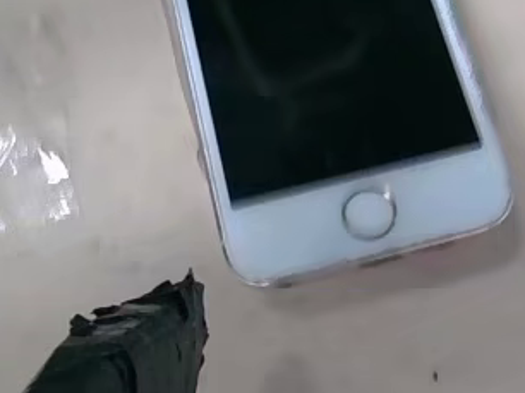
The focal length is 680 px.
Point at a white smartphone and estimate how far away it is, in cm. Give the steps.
Pixel: (349, 145)
Endpoints: (183, 73), (449, 8)
Span in pixels = sqrt((449 - 183)^2 + (73 - 8)^2) = 274 px
Real span ≈ 5.6 cm
Depth = focal length * real span / span in pixels = 680 * 5.6 / 274 = 13.9 cm
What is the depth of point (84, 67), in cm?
15.1
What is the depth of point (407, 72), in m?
0.14
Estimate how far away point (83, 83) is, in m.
0.15
